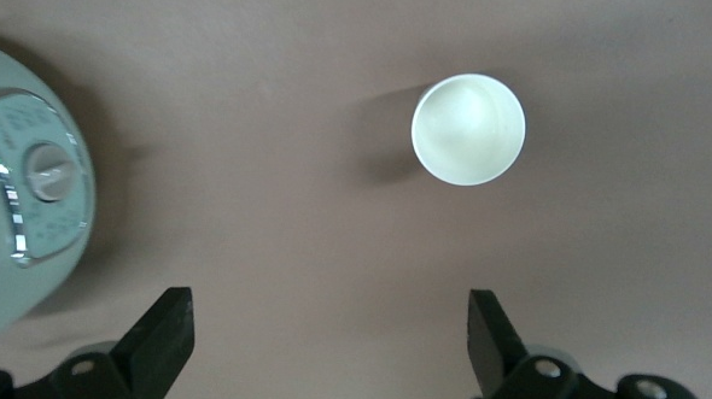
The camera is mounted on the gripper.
(1) The gripper must shift which way to line up with the white cup, left or right?
Solution: right
(2) Looking through the gripper camera, what's the vertical distance between the gripper's aim line and the white cup in centimeters? Count down as positive.
Solution: -5.9
(3) How far to go forward till I'm level with the white cup in centimeters?
Solution: 23.3
